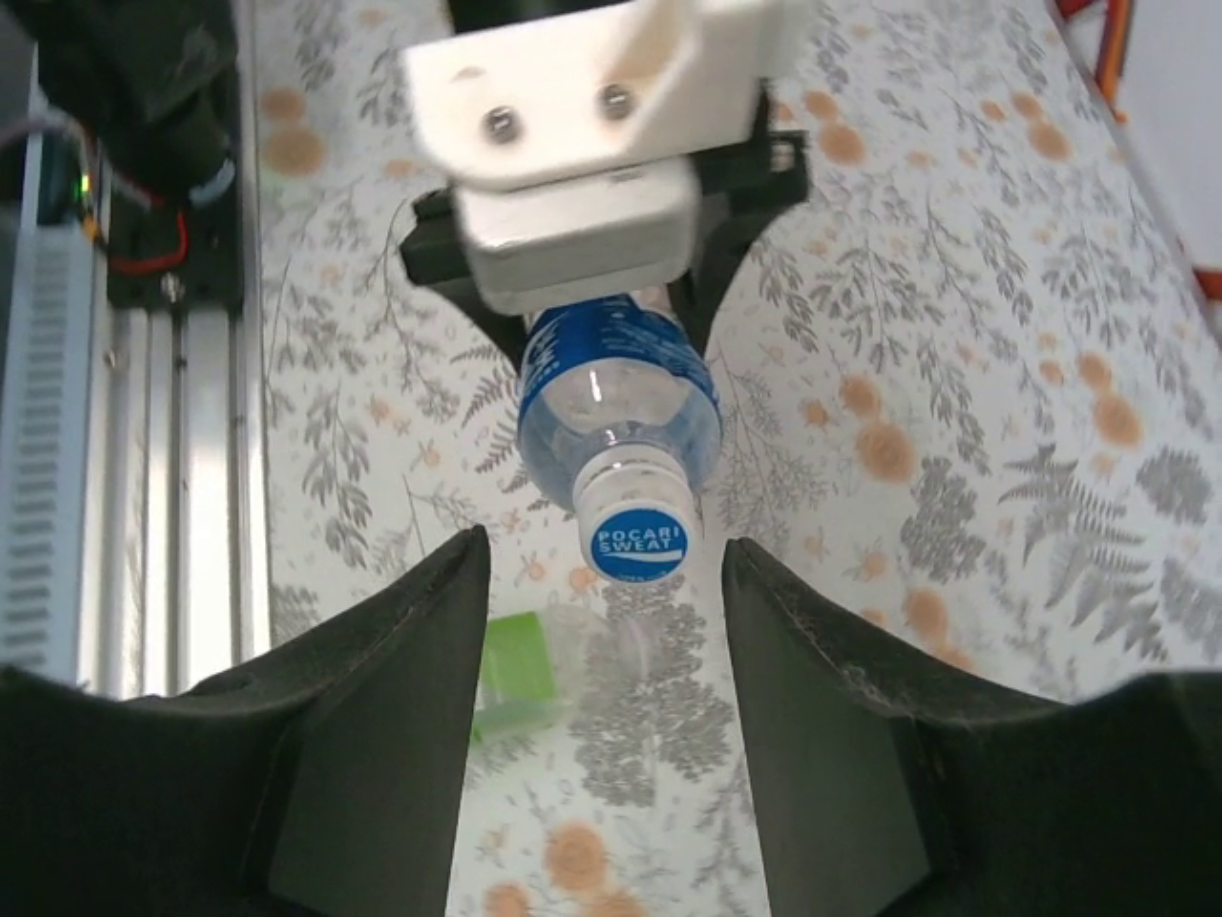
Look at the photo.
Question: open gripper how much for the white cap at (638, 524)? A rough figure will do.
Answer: approximately 1 inch

